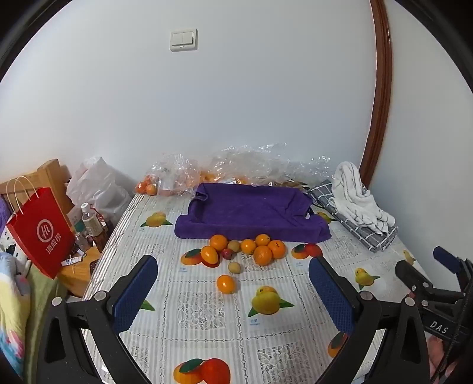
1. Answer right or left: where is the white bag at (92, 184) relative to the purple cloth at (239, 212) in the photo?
Left.
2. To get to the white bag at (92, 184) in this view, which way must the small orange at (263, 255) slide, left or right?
Left.
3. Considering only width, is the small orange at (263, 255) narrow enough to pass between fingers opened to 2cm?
No.
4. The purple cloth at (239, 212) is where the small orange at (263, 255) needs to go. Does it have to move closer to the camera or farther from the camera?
Farther.
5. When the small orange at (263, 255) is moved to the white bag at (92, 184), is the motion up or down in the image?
Up.
